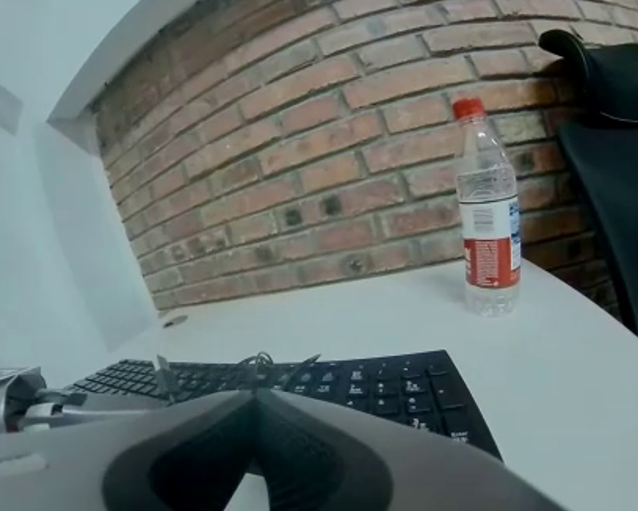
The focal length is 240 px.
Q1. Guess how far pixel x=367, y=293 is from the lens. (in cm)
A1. Roughly 43.1 centimetres.

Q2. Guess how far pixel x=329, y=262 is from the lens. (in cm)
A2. Roughly 51.2 centimetres.

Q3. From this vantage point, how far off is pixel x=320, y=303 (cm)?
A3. Maybe 44.2 centimetres.

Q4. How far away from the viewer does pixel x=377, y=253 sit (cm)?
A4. That's 49.0 centimetres.

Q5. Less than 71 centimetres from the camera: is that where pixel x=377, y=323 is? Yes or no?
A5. Yes

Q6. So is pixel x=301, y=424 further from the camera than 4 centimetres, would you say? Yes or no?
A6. Yes

